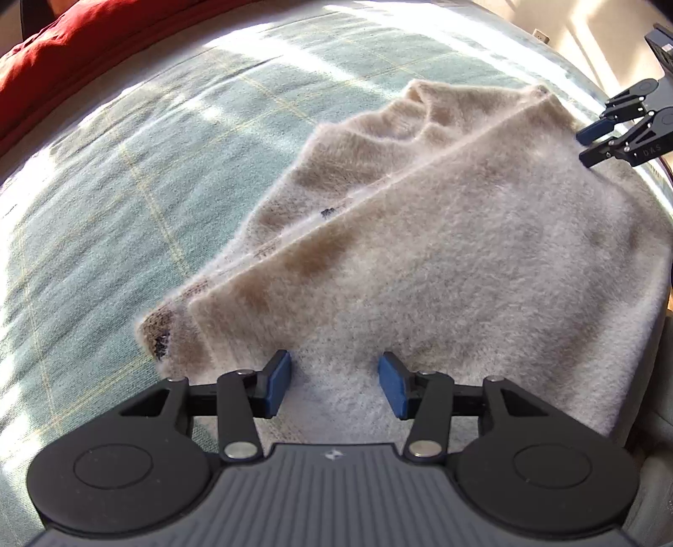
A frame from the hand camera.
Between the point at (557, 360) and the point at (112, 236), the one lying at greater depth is the point at (112, 236).
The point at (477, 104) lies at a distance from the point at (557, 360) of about 23.8 cm.
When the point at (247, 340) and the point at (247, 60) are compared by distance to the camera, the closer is the point at (247, 340).
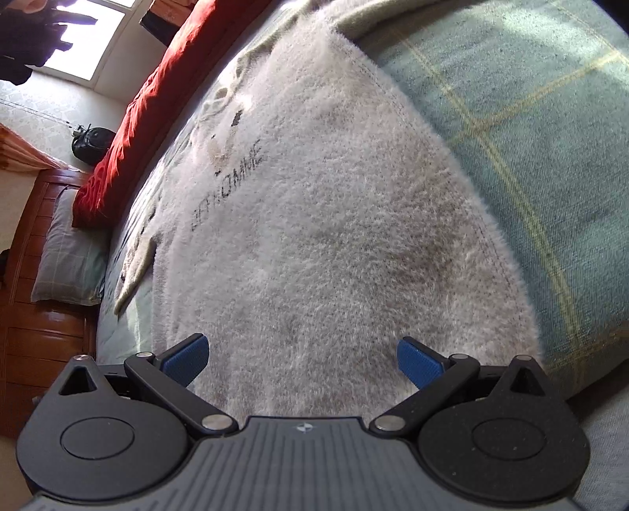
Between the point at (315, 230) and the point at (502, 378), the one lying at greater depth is the point at (315, 230).
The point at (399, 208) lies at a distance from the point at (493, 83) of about 11.7 cm.
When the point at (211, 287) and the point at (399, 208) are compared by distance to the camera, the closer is the point at (399, 208).
